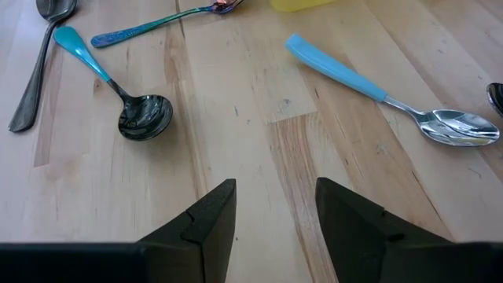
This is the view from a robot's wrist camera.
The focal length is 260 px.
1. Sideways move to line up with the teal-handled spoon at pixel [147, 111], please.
left: 8.8 cm
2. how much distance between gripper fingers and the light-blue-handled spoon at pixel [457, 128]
around 13.3 cm
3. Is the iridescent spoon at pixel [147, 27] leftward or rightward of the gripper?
left
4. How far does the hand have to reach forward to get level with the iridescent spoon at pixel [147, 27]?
around 17.7 cm
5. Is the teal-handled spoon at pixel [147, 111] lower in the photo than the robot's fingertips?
no
